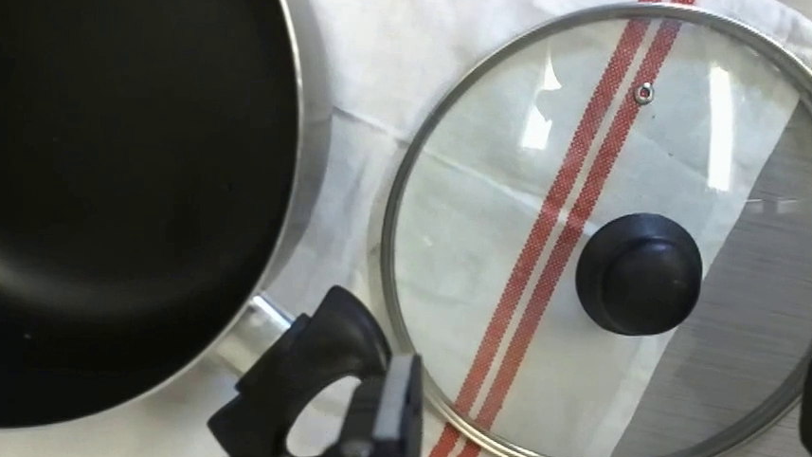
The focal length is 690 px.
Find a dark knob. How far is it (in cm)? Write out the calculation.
Location: (640, 261)
Edge pixels: (576, 274), (701, 274)
Span in the image = 701 - 576 = 125 px
Real span: about 6.0 cm
Depth = focal length * real span / span in the image = 690 * 6.0 / 125 = 33.1 cm
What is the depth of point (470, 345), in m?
0.375
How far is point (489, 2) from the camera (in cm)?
33.1
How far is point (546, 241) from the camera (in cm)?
36.1
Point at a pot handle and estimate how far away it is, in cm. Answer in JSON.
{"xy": [328, 348], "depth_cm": 26.3}
